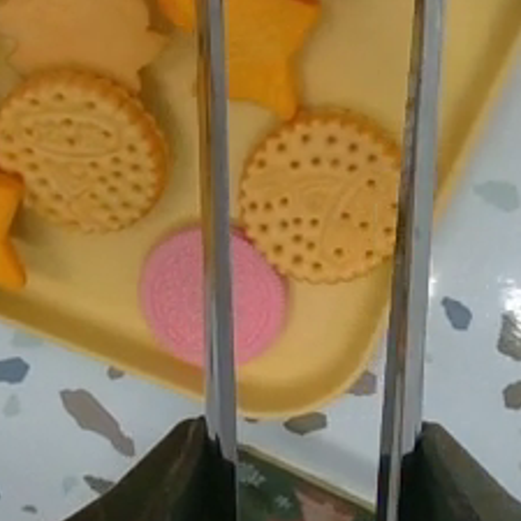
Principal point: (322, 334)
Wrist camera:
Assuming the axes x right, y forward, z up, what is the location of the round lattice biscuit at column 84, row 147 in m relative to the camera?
(-0.063, 0.241, 0.049)

